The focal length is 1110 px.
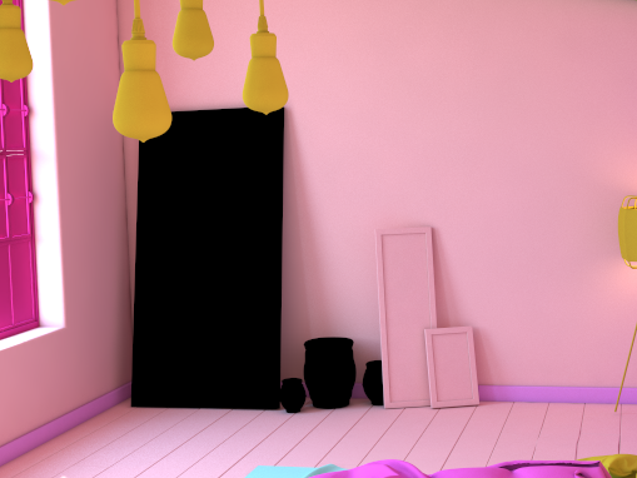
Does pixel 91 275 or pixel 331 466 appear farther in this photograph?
pixel 91 275

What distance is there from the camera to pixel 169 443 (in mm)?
7310

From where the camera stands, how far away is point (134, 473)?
263 inches

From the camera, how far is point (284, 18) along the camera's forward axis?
27.0 feet

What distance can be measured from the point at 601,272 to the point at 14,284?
4049 millimetres

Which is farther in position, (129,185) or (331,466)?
(129,185)

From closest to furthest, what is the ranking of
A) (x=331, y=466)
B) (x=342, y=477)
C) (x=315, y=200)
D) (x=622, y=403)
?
(x=342, y=477)
(x=331, y=466)
(x=622, y=403)
(x=315, y=200)

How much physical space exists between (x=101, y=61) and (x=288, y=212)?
1799 millimetres

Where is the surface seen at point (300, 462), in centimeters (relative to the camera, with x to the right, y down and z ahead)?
(-10, 134, 675)

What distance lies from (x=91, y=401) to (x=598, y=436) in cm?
359

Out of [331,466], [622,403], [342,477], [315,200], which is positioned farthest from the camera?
[315,200]

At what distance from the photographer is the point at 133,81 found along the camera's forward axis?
6.26ft

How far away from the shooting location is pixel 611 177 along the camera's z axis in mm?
7697

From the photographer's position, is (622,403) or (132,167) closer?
(622,403)

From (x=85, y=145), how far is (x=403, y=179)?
7.63 ft

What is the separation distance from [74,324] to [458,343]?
2732 mm

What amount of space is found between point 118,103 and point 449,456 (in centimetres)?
519

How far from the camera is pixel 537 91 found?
778cm

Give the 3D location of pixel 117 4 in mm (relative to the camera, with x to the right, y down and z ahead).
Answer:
(-1562, -1822, 8593)

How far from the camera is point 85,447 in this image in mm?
7319

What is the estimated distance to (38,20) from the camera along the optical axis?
763cm

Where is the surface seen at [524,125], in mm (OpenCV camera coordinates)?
(1468, -805, 7823)

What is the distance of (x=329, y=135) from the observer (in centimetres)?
822
